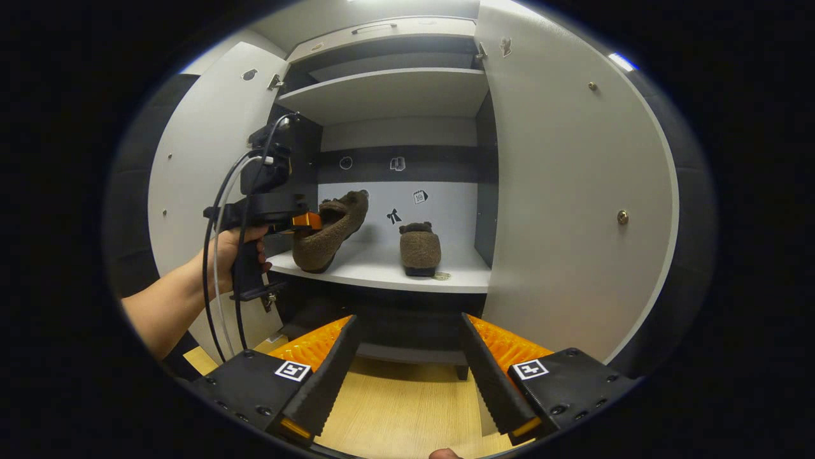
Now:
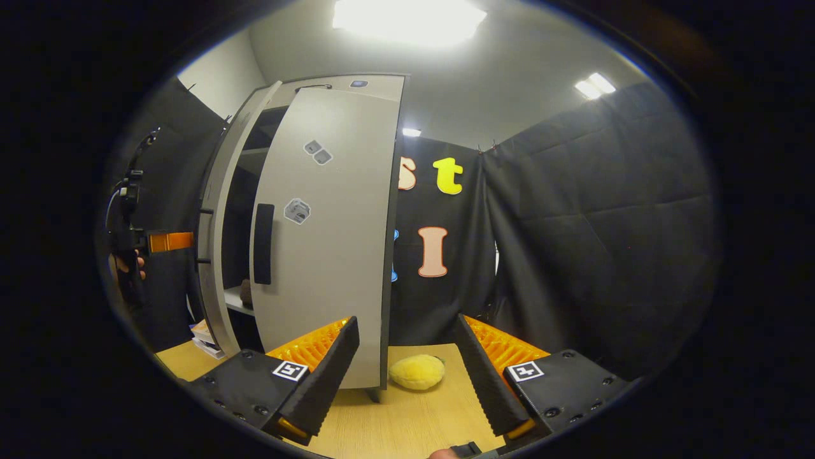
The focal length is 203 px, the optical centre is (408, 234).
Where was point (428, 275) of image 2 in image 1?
hidden
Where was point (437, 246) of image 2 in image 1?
hidden
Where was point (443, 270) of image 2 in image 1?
hidden
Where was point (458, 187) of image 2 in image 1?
hidden
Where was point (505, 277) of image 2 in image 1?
hidden
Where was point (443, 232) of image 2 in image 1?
hidden
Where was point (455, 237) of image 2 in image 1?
hidden
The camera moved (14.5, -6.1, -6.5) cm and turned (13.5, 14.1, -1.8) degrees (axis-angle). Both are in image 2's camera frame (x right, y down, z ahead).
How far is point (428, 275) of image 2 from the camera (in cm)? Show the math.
In image 1: hidden, so can't triangulate
Depth by eye ~ 115.3 cm
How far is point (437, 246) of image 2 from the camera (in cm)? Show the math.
In image 1: hidden, so can't triangulate
Depth by eye ~ 117.6 cm
